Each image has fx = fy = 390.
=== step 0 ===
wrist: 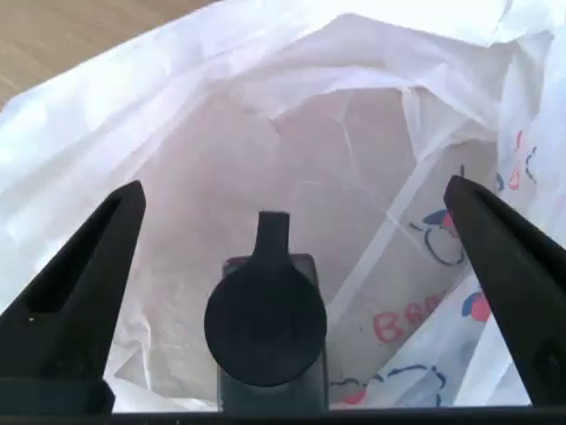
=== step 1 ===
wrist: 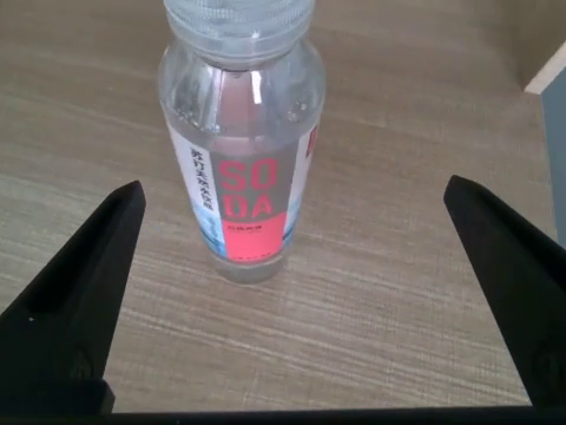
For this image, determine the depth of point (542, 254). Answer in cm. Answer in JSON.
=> {"result_cm": 8.8}
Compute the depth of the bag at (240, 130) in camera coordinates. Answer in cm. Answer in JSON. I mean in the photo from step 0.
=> {"result_cm": 24.4}
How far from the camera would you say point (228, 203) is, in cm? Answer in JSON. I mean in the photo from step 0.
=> {"result_cm": 23.9}
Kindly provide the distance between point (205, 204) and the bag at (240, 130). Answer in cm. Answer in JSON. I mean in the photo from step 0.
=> {"result_cm": 5.3}
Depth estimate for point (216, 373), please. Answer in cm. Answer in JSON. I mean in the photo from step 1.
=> {"result_cm": 22.4}
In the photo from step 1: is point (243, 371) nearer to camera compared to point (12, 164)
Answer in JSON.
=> {"result": true}
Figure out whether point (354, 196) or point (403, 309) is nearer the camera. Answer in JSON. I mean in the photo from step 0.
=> {"result": "point (403, 309)"}
